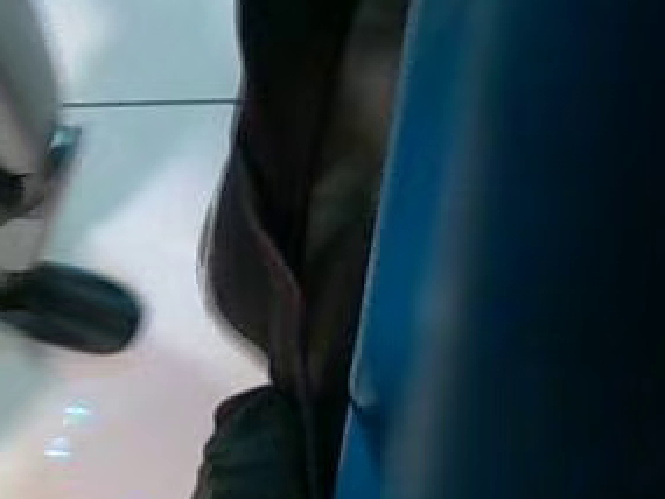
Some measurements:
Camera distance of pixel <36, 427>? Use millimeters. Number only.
675

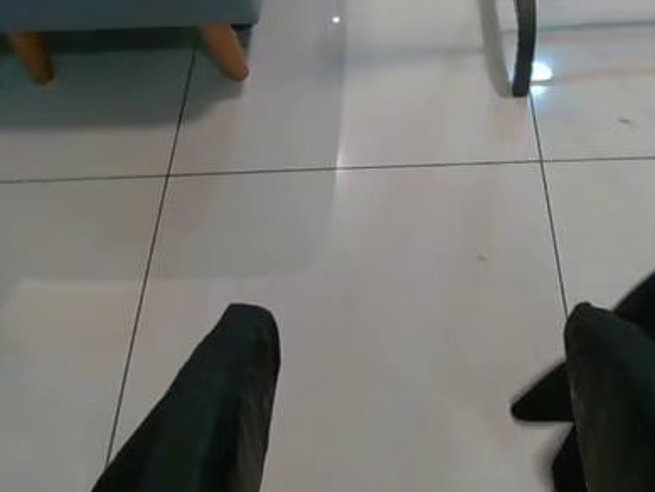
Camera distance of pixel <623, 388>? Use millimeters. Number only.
82

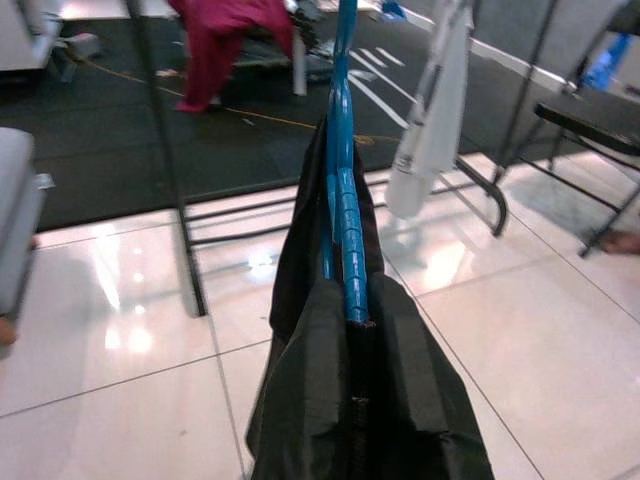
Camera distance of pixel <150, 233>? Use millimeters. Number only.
1264

